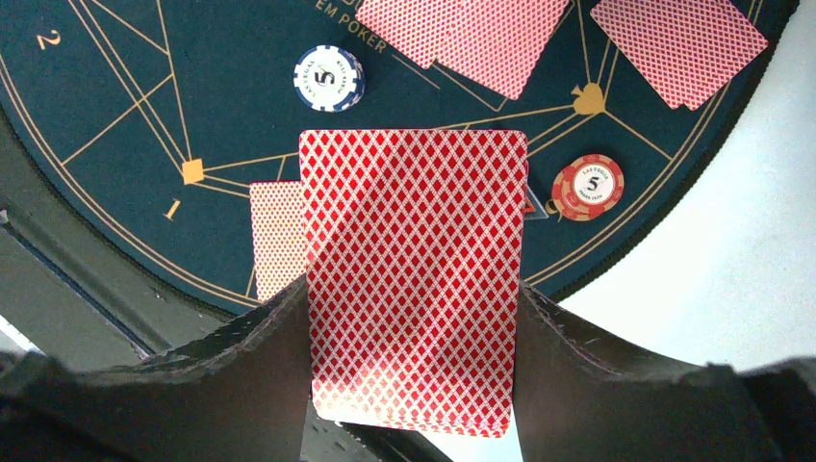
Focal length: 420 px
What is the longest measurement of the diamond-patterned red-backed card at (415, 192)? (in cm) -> 9.2 cm.
